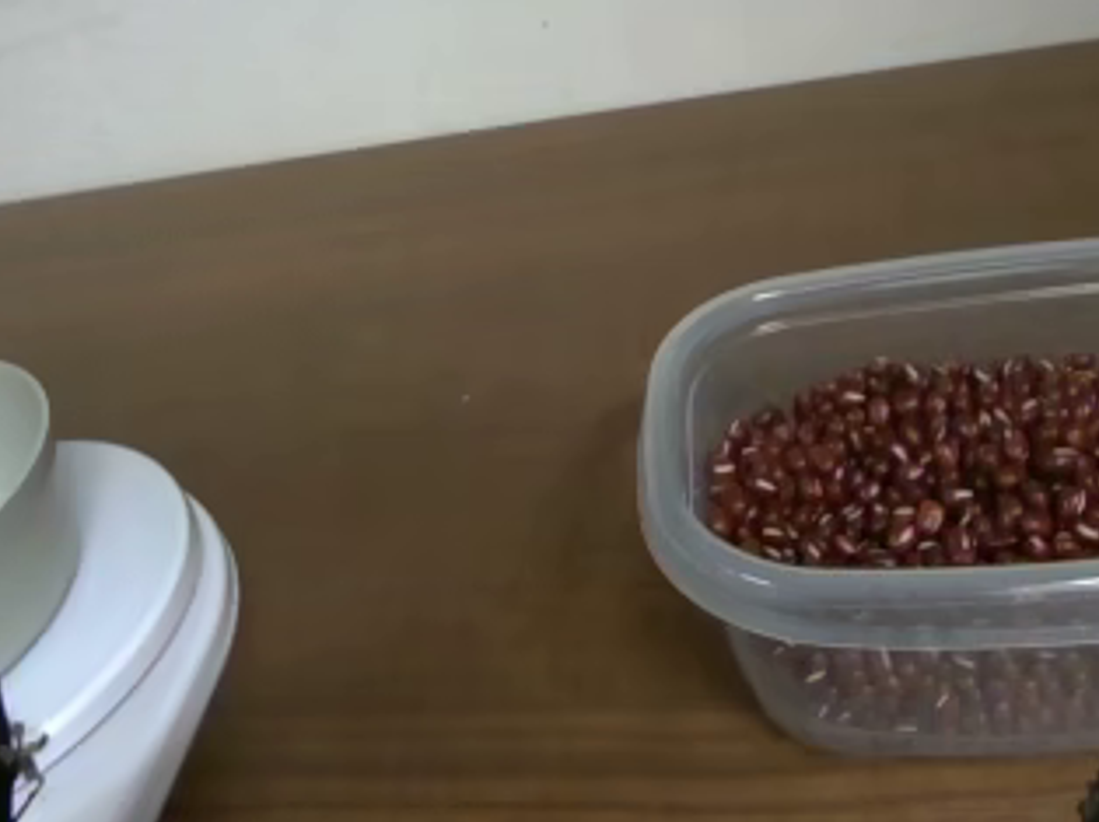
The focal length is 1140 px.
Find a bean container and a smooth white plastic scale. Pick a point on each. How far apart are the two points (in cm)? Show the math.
Bean container: pixel (981, 659), depth ≈ 22.0 cm
Smooth white plastic scale: pixel (110, 683), depth ≈ 27.7 cm
Difference across the image ≈ 19.4 cm
Depth difference = 27.7 − 22.0 = 5.7 cm
Straight-line distance = √(difference across the image² + depth difference²) = √(19.4² + 5.7²) = 20.2 cm
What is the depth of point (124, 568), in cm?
30.9
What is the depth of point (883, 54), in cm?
58.7
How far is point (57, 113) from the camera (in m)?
0.64
